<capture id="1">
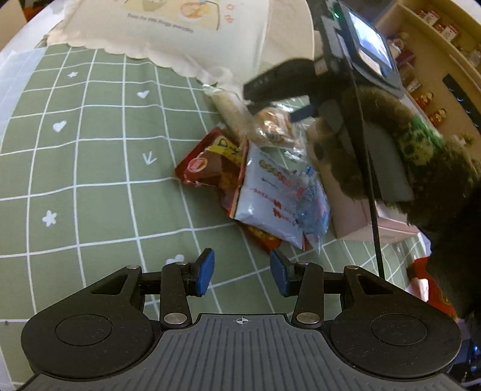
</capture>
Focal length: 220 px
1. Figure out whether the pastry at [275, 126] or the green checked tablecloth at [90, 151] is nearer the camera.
the green checked tablecloth
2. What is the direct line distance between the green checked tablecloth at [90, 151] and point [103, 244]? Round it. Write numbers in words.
nine centimetres
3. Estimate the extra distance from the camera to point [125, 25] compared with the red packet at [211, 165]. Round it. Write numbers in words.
three centimetres
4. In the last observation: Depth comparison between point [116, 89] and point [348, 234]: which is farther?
point [348, 234]
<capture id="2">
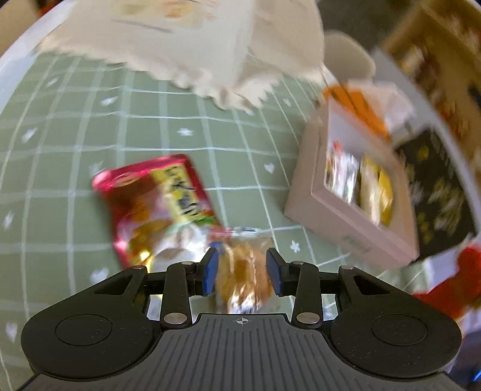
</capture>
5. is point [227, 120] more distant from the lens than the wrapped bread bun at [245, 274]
yep
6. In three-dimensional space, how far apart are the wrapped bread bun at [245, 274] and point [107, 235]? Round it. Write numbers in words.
twelve centimetres
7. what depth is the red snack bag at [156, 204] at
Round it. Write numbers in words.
eighteen centimetres
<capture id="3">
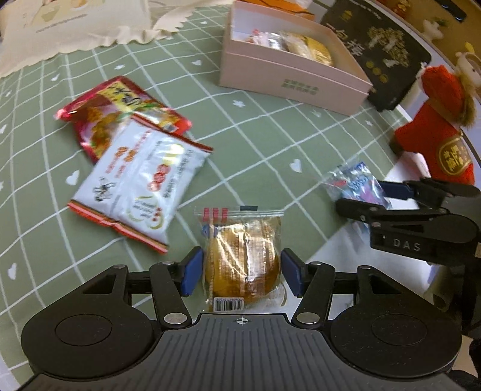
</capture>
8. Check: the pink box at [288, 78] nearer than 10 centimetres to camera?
nope
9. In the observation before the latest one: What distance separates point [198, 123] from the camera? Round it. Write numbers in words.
twenty-six centimetres
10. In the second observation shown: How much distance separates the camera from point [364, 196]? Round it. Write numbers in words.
twenty-nine centimetres
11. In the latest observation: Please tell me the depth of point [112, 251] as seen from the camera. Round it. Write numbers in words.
fifteen centimetres
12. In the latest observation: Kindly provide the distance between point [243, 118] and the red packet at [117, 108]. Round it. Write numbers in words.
thirteen centimetres
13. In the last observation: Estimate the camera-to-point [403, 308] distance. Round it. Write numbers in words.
five centimetres
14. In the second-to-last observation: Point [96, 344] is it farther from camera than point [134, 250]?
nope
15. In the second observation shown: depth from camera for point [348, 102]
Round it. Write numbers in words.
thirty-six centimetres
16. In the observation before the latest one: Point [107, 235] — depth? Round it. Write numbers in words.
sixteen centimetres
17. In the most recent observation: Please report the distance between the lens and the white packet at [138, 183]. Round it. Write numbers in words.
sixteen centimetres
